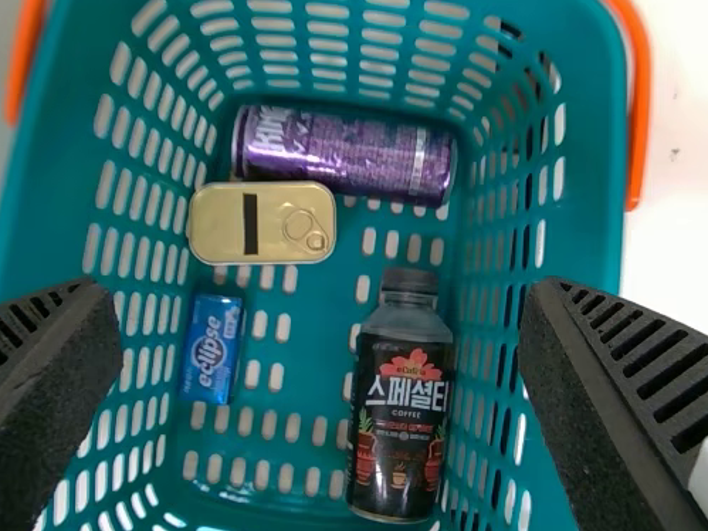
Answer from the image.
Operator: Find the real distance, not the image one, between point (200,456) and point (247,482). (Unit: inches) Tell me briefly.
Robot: The distance of point (200,456) from point (247,482) is about 1.6in.
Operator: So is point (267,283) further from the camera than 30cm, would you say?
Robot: Yes.
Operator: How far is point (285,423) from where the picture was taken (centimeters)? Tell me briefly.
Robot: The distance from the camera to point (285,423) is 42.1cm.
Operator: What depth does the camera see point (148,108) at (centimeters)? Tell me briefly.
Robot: Point (148,108) is at a depth of 31.8cm.
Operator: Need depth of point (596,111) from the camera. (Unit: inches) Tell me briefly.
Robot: The depth of point (596,111) is 9.9in.
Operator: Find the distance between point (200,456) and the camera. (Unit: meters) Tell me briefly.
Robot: In camera coordinates, point (200,456) has a depth of 0.418m.
